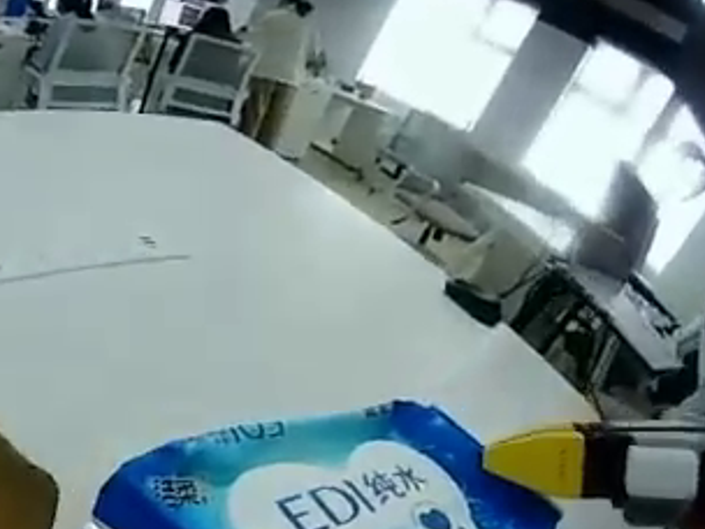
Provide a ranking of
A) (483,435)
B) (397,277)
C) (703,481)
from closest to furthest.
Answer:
1. (703,481)
2. (483,435)
3. (397,277)

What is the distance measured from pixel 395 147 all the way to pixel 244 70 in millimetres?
1894

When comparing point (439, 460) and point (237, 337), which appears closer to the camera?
point (439, 460)

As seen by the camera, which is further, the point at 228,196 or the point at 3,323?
the point at 228,196

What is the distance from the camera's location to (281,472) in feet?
0.494

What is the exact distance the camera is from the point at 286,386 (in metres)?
0.369

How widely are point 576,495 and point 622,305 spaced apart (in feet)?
2.879

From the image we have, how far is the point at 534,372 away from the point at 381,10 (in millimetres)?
5070

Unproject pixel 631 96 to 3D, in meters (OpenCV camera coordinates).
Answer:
(2.398, -1.663, 3.635)

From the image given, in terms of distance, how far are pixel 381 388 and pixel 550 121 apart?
4257 millimetres

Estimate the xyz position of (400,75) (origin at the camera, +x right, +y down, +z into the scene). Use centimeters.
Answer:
(50.3, -195.1, 470.6)

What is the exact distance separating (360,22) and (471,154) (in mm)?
1982

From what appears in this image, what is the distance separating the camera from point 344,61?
4932 mm

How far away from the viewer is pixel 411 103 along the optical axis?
4.656m

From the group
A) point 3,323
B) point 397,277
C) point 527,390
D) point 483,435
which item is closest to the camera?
point 3,323

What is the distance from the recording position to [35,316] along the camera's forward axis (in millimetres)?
314

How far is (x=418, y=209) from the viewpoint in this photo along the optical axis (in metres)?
2.797

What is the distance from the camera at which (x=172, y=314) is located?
38.9cm

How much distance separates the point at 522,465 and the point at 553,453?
0.015m

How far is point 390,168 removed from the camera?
172.37 inches

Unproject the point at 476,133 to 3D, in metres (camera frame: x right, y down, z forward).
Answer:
(1.133, -1.263, 4.344)

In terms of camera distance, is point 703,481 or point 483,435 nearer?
point 703,481

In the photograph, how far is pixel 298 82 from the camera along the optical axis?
10.866ft
